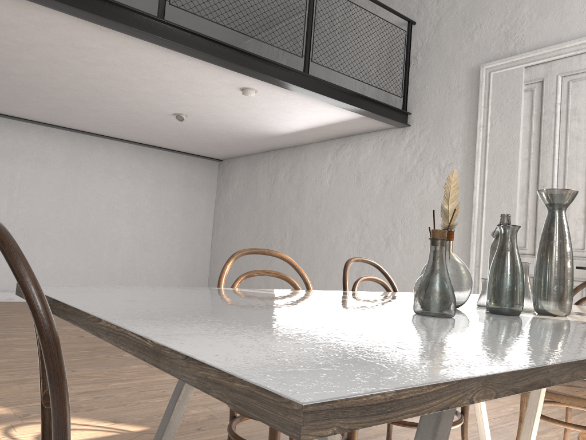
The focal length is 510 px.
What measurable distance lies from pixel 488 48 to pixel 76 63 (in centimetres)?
391

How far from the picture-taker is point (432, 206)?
5344mm

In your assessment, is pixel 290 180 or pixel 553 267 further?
pixel 290 180

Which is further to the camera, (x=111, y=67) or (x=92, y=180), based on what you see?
(x=92, y=180)

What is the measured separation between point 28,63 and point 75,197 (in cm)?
306

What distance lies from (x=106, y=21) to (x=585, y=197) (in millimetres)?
4001

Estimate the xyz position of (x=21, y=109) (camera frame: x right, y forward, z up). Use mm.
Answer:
(-3381, 6319, 1433)

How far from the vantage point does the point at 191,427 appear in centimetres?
257

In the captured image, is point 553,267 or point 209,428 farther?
point 209,428

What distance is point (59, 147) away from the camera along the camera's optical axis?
7.25 m

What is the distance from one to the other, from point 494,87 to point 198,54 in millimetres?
2851

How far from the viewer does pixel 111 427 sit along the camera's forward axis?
2482 millimetres

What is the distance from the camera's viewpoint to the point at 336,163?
21.5ft

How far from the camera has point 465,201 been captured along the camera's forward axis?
5.05 metres

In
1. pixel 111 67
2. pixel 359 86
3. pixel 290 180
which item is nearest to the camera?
pixel 111 67

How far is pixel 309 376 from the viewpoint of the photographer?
1.67 ft

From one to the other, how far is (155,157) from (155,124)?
1695 mm

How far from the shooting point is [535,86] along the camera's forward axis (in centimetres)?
465

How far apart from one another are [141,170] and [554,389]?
23.2 feet

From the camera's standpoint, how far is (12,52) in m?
4.39

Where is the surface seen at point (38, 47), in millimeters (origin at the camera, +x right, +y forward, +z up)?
(-2111, 4211, 1468)

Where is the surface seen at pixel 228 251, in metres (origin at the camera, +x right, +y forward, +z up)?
(-1.07, 8.37, -0.44)

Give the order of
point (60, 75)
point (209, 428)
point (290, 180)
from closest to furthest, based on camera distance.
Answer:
point (209, 428) < point (60, 75) < point (290, 180)
